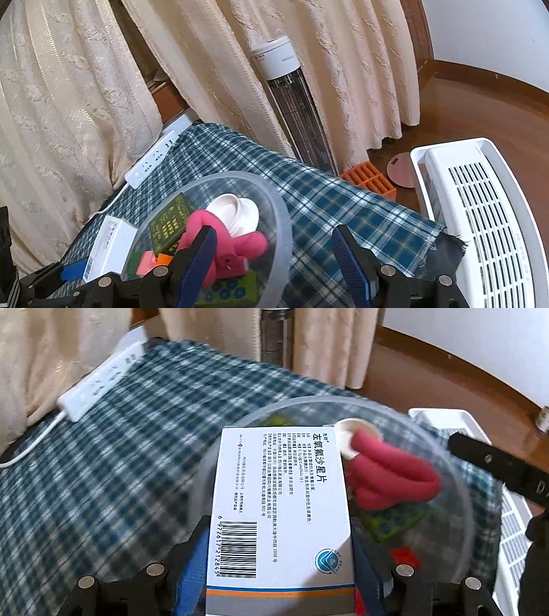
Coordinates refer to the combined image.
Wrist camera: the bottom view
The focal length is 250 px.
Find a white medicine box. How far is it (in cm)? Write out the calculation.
Position in the image: (278, 513)
Edges: (209, 528), (349, 527)
Apparent span = sqrt((349 - 209)^2 + (528 - 527)^2) = 140 px
Physical span ≈ 6.1 cm
Depth = focal length * physical span / apparent span = 250 * 6.1 / 140 = 10.9 cm
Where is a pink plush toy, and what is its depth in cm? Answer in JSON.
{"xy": [391, 484], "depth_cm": 16.0}
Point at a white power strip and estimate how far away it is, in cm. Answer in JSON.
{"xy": [100, 382], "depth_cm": 31.7}
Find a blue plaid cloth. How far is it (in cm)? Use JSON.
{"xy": [115, 464], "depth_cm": 23.5}
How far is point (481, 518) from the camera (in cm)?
17.7
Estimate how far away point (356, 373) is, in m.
1.406
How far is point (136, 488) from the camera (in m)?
0.214
